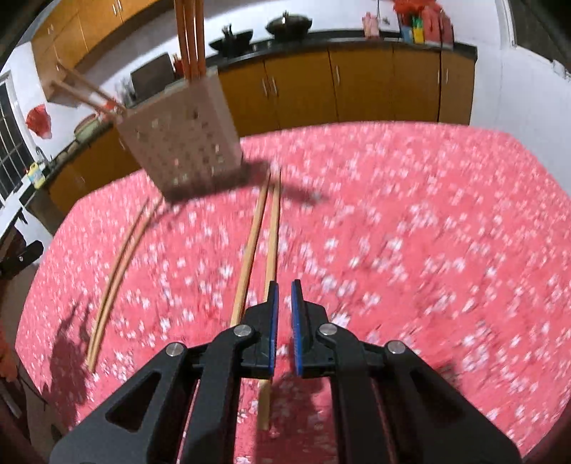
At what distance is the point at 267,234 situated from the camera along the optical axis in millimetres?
208

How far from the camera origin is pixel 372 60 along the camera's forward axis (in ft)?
3.127

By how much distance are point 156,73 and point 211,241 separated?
2.026m

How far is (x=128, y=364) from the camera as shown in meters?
0.137

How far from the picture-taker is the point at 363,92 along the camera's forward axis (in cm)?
112.6

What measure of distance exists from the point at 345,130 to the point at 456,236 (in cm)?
24.7

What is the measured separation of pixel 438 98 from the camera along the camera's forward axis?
1.067m

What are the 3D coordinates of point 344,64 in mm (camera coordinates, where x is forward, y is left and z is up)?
(992, -350, 989)

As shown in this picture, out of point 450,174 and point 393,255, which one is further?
point 450,174

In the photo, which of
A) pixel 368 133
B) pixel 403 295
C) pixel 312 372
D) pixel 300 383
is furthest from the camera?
pixel 368 133

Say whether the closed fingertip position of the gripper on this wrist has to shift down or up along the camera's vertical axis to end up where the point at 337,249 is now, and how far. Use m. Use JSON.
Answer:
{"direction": "up", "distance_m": 0.022}

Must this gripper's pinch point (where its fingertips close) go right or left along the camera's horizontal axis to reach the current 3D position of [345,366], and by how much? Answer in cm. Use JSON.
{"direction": "right", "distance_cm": 1.8}

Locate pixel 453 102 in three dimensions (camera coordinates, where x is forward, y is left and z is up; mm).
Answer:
(1056, -1244, 962)

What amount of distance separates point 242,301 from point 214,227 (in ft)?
0.323

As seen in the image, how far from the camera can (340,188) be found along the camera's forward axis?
232 millimetres

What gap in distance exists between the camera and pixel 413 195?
20.5 cm

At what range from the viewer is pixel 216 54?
4.210ft

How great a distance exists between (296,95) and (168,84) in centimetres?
107.0

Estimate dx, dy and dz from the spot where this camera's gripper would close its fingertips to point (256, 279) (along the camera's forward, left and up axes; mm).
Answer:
(49, 26, -3)

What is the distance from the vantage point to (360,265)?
0.167 metres

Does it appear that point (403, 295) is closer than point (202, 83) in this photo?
Yes

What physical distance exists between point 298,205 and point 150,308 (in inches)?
7.27

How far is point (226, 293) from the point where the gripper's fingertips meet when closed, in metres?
0.068

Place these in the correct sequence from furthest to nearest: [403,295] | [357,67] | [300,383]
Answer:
[357,67]
[403,295]
[300,383]

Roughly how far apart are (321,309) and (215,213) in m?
0.187

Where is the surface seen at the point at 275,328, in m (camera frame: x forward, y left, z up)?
(0.084, 0.004, -0.039)

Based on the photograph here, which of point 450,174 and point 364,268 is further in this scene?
point 450,174
